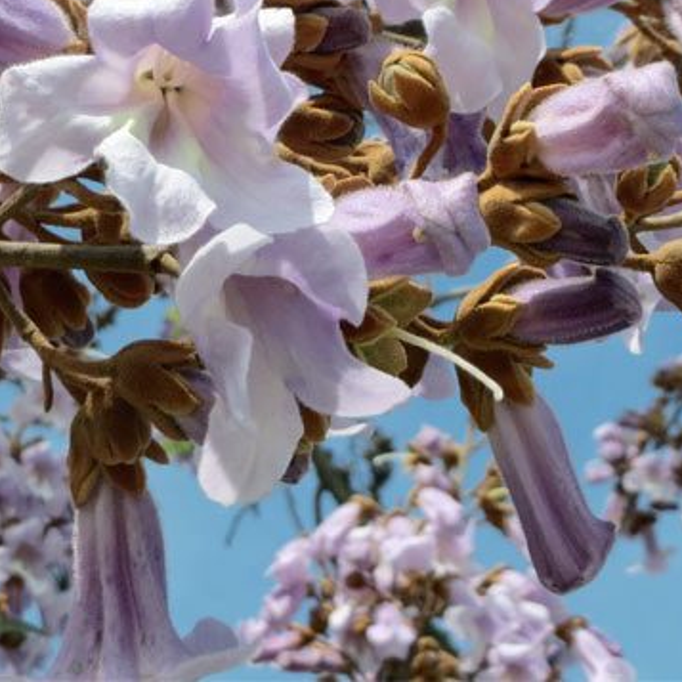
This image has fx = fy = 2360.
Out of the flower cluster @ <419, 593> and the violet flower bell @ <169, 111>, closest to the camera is the violet flower bell.
